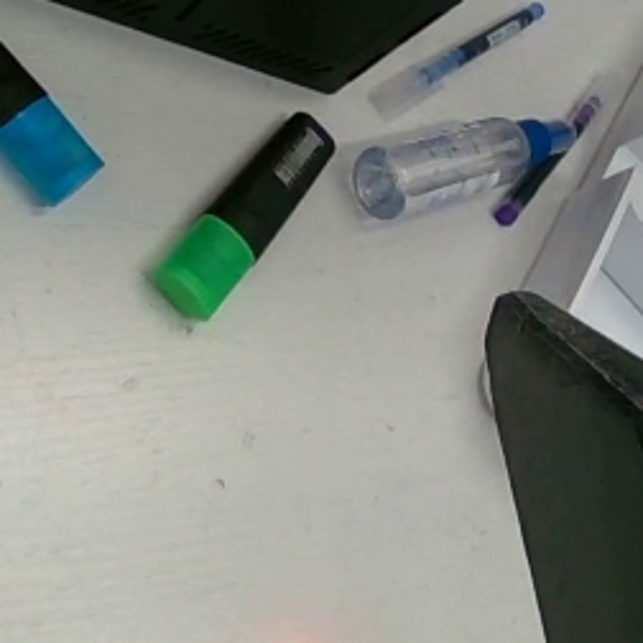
To centre the small bottle at [460, 162] in view, should the wrist camera pan right or left?
Right
Pulling the small bottle at [460, 162] to centre it in the picture: is the trailing edge its right or left side?
Right
